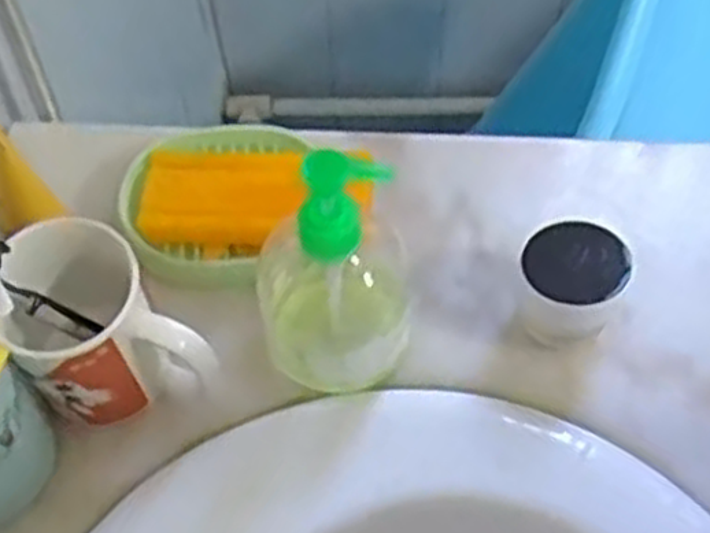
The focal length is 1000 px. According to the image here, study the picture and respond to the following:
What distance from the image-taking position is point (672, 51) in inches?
40.63

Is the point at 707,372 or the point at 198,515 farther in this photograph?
the point at 707,372

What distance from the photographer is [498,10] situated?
144.6 centimetres

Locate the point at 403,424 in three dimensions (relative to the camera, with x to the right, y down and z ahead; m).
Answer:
(0.027, 0.088, 0.548)

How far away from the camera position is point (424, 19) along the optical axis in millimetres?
1438

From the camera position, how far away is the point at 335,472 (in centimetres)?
53.5

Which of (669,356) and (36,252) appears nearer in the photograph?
(36,252)

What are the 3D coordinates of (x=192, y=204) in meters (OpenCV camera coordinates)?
(-0.097, -0.036, 0.599)

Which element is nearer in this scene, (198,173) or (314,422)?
(314,422)

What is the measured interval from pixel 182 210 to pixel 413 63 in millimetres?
951

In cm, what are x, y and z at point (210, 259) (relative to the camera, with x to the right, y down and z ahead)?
(-8.8, -0.4, 60.9)

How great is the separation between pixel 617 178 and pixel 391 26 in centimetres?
84.9

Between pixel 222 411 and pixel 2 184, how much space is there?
177 mm

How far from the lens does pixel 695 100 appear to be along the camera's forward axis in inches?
41.85

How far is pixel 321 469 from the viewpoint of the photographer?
534 millimetres

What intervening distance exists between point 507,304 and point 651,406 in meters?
0.103

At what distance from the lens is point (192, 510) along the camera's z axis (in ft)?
1.717

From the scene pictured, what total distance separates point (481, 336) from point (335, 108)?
961 millimetres

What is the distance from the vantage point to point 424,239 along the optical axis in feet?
2.057

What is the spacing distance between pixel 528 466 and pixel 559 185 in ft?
0.660

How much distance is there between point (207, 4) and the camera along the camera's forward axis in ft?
4.445
